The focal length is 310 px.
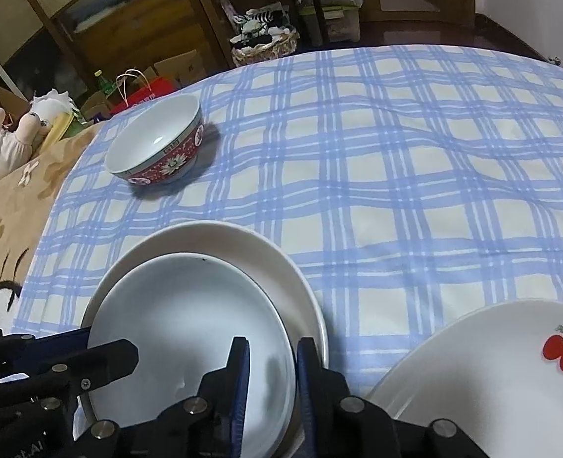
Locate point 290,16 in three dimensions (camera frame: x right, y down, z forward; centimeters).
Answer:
(4.9, -103.5, 121.1)

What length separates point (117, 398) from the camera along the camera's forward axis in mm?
124

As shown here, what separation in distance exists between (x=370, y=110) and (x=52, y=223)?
39.1 cm

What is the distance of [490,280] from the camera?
0.478 feet

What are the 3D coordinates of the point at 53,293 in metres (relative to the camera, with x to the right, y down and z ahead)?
(-0.236, 0.059, 0.246)

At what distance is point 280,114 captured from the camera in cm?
28.9

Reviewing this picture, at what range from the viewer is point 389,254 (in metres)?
0.176

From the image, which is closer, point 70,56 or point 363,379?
point 363,379

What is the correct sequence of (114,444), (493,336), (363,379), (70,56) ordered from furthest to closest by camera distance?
(70,56)
(363,379)
(493,336)
(114,444)

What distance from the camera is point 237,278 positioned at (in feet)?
0.418

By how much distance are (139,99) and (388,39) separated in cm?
127.3

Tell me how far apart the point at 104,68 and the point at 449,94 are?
157.1 centimetres

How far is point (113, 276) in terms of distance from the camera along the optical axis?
0.496 ft

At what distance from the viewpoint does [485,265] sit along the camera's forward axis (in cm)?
15.1

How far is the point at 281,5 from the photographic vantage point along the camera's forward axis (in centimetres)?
116.5

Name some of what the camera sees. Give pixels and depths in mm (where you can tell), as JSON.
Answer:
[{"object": "pale blue-white plate", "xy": [185, 317], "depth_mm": 147}, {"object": "blue checked cloth", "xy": [422, 163], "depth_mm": 207}, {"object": "cherry-print plate", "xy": [511, 411], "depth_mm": 102}, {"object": "basket", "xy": [264, 44], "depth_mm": 1046}, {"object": "larger white plate", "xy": [224, 237], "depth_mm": 148}, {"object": "red patterned bowl", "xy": [158, 148]}]

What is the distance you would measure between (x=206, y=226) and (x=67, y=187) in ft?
1.074

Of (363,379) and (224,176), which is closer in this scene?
(363,379)
